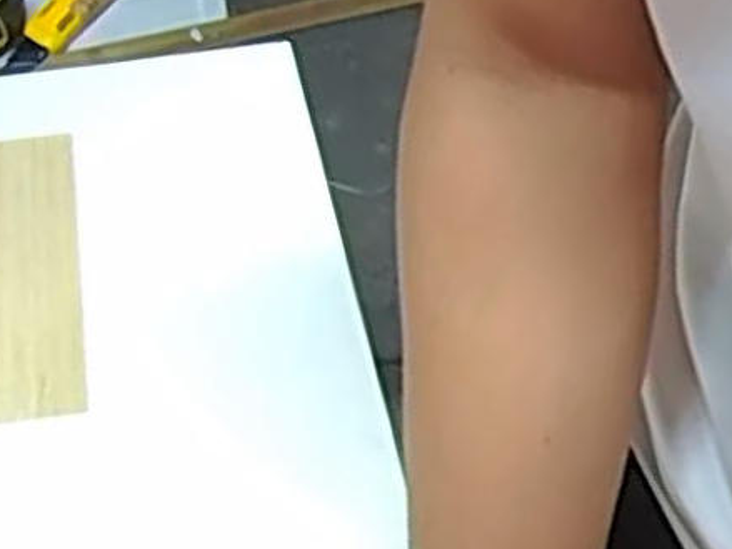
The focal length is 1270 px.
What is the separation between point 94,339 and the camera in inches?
25.02

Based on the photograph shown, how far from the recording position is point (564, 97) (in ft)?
1.240

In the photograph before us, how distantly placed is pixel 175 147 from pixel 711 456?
1.281 ft

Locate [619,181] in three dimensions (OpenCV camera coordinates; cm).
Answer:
(7.5, -2.8, 38.6)

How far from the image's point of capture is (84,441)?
61.2 cm

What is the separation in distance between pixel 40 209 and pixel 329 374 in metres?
0.192

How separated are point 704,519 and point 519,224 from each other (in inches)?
5.53

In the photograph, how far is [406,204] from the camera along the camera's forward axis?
0.388 meters

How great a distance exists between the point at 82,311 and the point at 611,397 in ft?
1.098

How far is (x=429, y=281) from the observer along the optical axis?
38.6cm

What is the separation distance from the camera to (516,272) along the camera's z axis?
0.382 metres

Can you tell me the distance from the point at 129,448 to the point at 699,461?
0.276 meters

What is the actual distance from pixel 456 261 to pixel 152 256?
331mm

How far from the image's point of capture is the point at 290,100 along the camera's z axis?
2.471ft

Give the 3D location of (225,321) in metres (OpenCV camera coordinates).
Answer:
(-0.071, 0.023, 0.649)

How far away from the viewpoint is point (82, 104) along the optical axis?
2.477 feet

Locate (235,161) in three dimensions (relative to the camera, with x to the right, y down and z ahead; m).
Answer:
(-0.075, -0.065, 0.726)

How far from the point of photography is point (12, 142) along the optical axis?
2.366 ft
